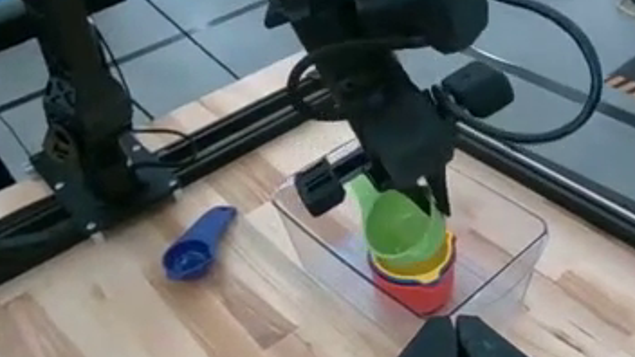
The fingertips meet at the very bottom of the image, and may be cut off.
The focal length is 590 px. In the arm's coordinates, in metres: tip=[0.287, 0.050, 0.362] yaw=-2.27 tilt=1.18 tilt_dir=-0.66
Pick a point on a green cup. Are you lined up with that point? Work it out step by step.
Green cup: at (401, 229)
Going straight down, the gripper lands: below the image
Gap right in the image ≈ -0.030 m
Gap up in the image ≈ 0.314 m
Image right, in the arm's axes = (cos(yaw), sin(yaw)) = (cos(-2.27), sin(-2.27)) = (-0.644, -0.765)
Image up, in the arm's axes = (-sin(yaw), cos(yaw)) = (0.765, -0.644)
Move = gap right × image right + gap up × image up = -0.030 × (-0.644, -0.765) + 0.314 × (0.765, -0.644) = (0.260, -0.179) m
New position = tip + move = (0.287, 0.050) + (0.260, -0.179) = (0.547, -0.129) m
Distance to move = √(0.260² + (-0.179)²) = 0.316 m
Lined up (within 0.02 m)? 0.316 ≥ 0.02, so no
